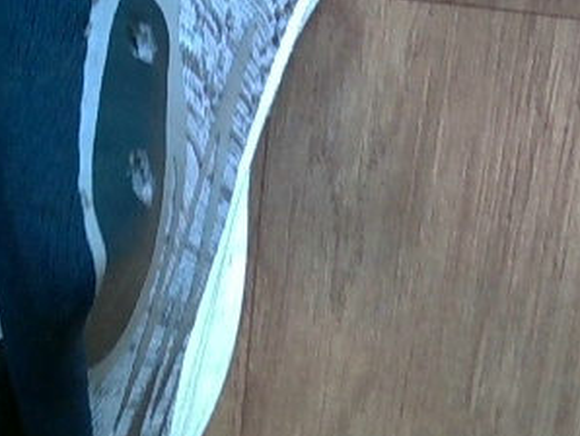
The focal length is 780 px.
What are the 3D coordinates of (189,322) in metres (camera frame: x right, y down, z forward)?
(-0.016, 0.016, 0.124)

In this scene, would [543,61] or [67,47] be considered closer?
[67,47]

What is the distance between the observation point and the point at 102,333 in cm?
7.9

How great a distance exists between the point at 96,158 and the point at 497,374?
144mm

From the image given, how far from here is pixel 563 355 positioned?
18.9 centimetres

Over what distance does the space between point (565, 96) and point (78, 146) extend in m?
0.132

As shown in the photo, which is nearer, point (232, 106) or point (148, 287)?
point (148, 287)

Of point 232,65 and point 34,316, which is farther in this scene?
point 232,65

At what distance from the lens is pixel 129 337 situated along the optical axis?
0.088 meters

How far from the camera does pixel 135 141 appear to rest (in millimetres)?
77

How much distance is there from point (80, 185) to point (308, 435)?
0.464ft

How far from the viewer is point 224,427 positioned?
19.7 centimetres

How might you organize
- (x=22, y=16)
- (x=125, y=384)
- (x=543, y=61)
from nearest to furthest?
(x=22, y=16)
(x=125, y=384)
(x=543, y=61)

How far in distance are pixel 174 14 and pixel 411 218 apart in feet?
0.349

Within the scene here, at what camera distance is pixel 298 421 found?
196 millimetres

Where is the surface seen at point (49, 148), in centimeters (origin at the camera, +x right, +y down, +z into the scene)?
(-2.1, -0.6, 6.9)

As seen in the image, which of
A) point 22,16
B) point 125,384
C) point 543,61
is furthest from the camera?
point 543,61

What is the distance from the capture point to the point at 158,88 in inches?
3.25

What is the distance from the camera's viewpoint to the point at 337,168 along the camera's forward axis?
17.9 centimetres

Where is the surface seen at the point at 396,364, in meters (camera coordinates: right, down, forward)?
(0.026, 0.036, 0.191)

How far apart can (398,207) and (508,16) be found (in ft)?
0.163

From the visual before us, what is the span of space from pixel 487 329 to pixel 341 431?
44 millimetres

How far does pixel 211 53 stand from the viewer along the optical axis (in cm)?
9.9
